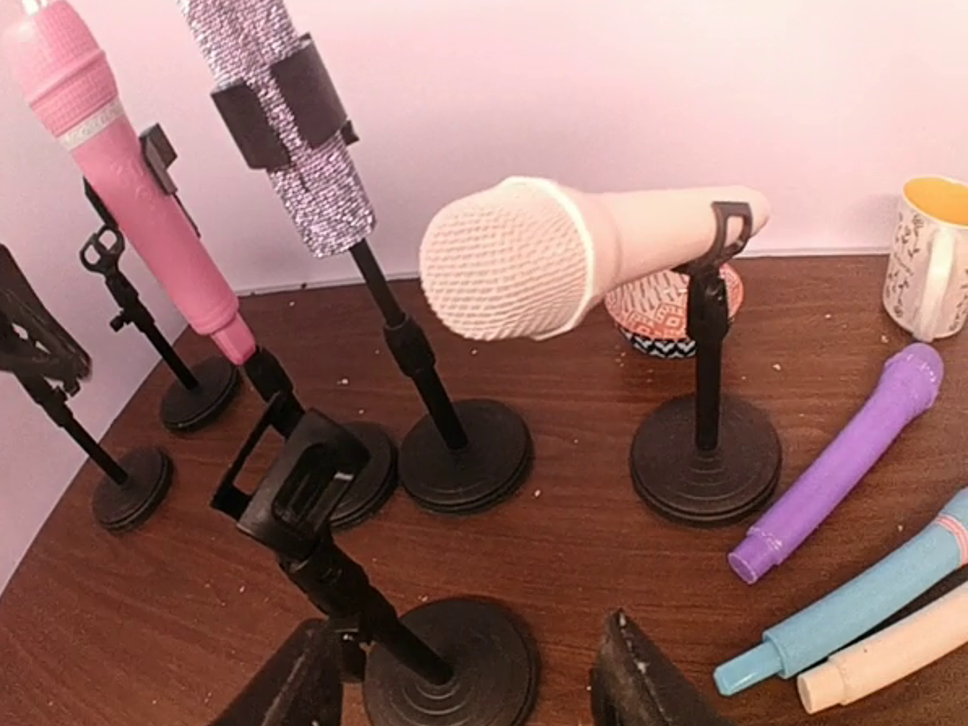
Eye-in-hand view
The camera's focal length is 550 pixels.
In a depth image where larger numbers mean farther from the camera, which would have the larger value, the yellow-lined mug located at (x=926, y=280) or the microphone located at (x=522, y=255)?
The yellow-lined mug.

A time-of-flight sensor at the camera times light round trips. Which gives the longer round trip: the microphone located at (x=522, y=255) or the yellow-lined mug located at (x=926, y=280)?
The yellow-lined mug.

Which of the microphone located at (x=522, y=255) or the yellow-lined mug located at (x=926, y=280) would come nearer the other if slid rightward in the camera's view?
The microphone.

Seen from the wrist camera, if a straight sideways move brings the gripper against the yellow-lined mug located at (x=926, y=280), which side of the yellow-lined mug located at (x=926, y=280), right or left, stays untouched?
Right.

